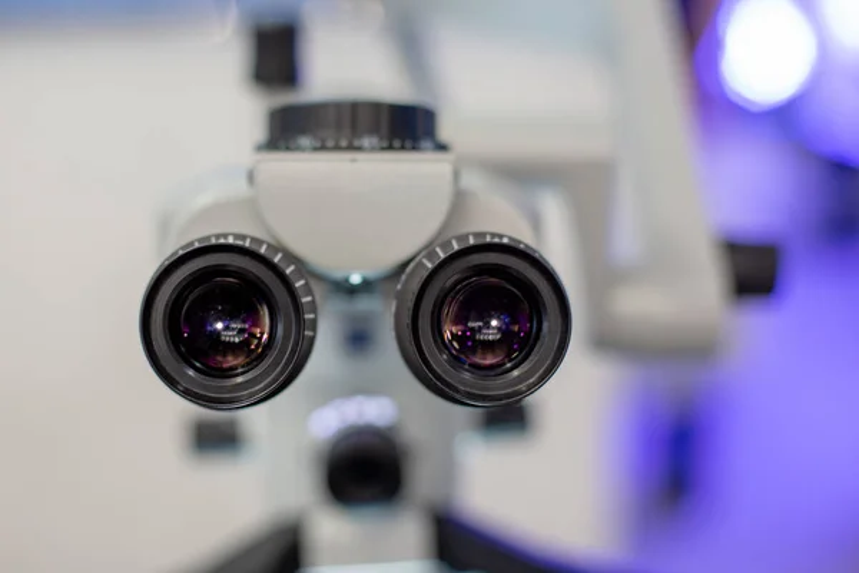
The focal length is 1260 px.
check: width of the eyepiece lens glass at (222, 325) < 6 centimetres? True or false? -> true
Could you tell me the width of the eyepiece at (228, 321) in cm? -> 4.4 centimetres
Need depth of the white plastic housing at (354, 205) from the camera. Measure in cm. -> 32.7 centimetres
